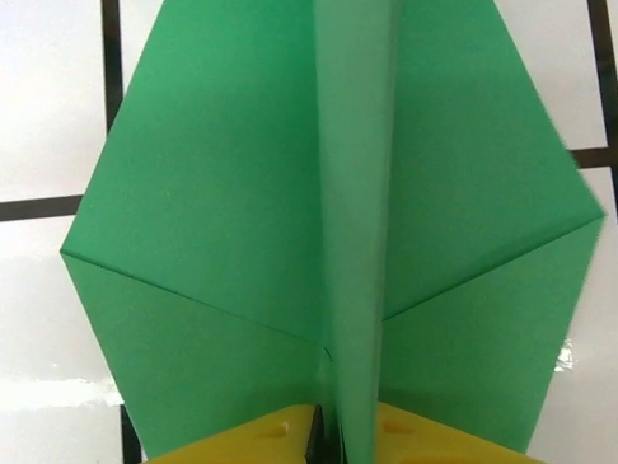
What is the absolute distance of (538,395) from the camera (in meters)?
0.09

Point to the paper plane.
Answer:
(337,188)

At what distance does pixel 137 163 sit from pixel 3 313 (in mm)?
42

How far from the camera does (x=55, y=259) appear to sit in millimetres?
103

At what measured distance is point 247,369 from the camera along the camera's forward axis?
0.309ft

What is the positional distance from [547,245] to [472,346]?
2.4cm

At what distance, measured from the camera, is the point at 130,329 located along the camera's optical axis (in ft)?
0.32

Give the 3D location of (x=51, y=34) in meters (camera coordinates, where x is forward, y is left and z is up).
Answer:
(0.108, 0.055, 0.042)

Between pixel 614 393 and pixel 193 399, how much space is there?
0.08 meters

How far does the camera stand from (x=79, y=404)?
99 millimetres

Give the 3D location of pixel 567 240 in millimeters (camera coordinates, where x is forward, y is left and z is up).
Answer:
(93, -49, -2)

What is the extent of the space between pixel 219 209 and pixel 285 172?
0.01 meters

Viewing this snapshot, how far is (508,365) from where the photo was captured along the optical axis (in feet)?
0.30

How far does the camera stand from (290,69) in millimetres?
95

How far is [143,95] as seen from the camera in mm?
98
